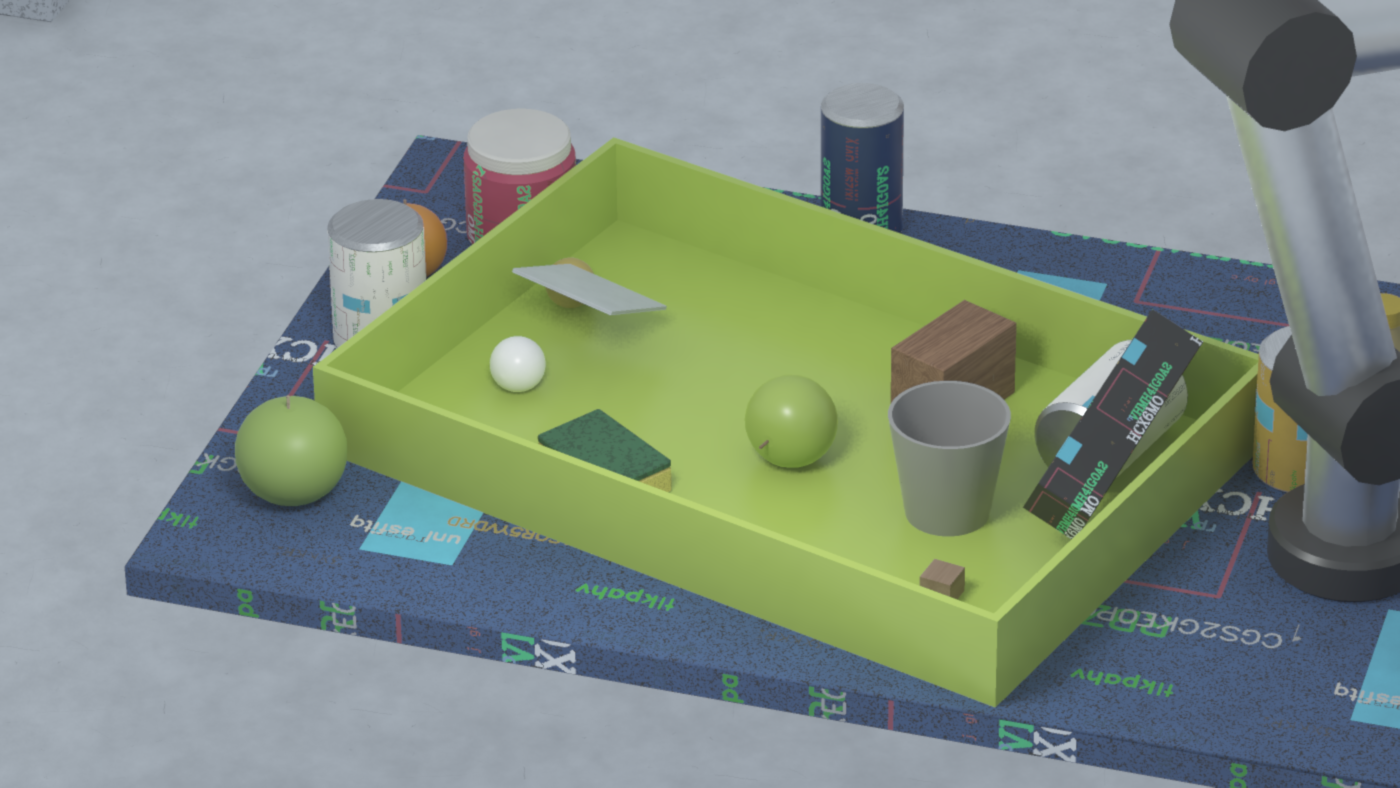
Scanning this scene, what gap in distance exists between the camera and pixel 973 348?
13.564 feet

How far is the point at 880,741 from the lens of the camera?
17.236 ft

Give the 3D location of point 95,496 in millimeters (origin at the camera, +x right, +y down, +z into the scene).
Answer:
(-620, 105, 5612)

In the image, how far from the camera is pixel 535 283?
170.81 inches

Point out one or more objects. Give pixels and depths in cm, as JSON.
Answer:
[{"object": "can", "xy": [863, 154], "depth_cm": 432.6}, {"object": "block", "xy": [958, 351], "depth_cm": 413.1}]

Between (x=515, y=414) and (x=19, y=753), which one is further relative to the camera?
(x=19, y=753)

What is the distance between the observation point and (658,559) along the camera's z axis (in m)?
3.996

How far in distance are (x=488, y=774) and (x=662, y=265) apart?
98.9cm

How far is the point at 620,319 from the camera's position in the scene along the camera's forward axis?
4.294m

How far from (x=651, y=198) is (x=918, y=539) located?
1.570 ft

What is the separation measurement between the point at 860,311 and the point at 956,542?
32.3 cm

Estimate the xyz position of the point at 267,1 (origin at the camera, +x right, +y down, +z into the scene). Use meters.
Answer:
(-0.512, -0.464, 6.469)

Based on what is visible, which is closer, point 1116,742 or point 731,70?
point 1116,742

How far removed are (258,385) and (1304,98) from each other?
934 mm

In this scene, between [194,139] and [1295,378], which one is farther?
[194,139]

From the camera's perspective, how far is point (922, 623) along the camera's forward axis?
387.3 cm

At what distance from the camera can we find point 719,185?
14.225 feet

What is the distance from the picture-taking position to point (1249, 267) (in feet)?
14.288
